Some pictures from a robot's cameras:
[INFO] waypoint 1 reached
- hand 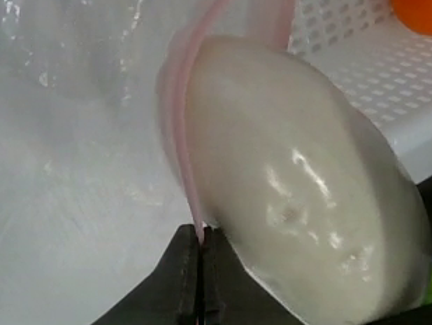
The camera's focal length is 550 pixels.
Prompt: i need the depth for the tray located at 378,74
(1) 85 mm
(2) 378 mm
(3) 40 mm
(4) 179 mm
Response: (2)

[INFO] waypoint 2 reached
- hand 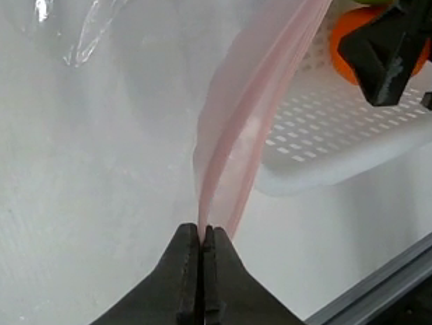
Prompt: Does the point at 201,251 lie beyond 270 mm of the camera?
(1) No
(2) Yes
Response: (1)

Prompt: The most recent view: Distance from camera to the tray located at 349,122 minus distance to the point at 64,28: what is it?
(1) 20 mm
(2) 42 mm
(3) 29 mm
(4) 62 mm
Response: (4)

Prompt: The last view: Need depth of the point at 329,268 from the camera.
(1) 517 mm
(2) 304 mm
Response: (1)

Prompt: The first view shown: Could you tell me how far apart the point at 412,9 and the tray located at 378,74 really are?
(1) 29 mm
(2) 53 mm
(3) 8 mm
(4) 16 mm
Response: (2)

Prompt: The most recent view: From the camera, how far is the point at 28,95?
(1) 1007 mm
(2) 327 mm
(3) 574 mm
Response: (2)

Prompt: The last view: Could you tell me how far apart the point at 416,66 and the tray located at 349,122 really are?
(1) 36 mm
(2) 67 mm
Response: (2)

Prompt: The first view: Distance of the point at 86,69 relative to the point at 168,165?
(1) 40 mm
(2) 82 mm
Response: (2)

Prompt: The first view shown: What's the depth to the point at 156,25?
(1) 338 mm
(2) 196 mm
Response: (1)

